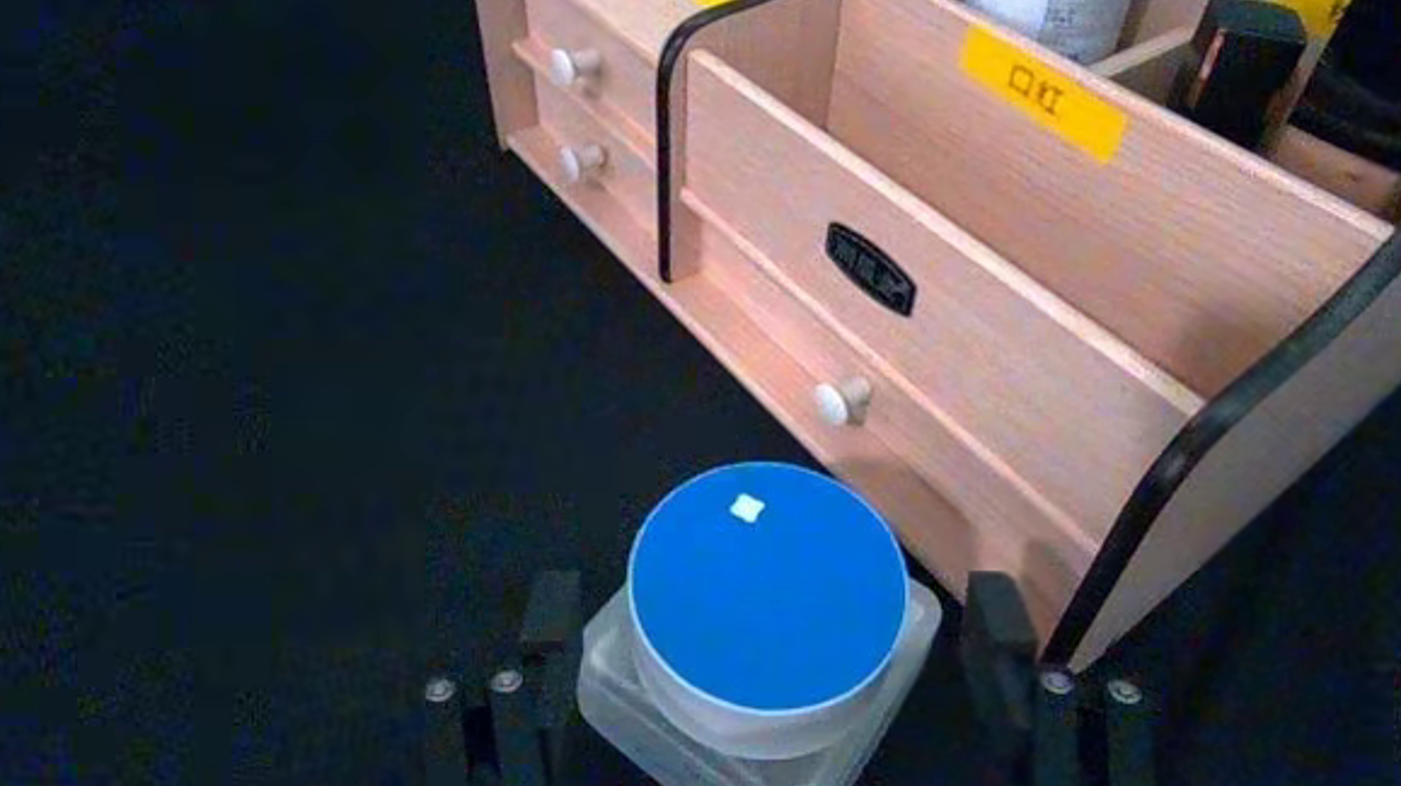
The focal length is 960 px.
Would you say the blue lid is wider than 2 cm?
yep

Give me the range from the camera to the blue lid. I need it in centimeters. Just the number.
18.0

